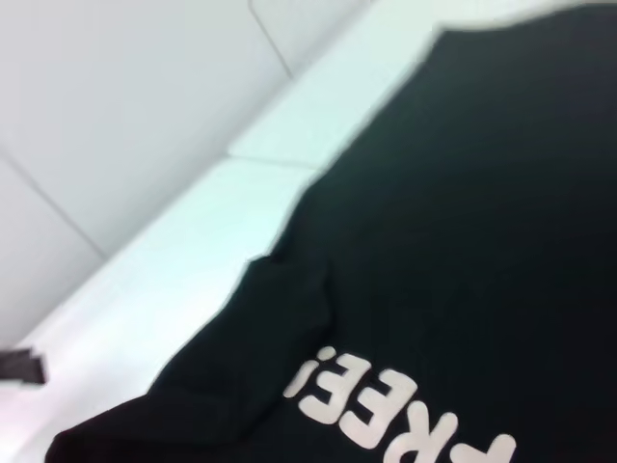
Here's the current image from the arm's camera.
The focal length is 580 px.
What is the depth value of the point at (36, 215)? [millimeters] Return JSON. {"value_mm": 775}
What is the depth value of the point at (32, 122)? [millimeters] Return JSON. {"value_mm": 744}
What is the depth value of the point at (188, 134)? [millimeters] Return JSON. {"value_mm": 869}
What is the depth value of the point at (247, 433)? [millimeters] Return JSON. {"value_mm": 417}
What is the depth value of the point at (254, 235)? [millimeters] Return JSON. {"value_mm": 639}
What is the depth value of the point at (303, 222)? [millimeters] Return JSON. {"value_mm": 601}
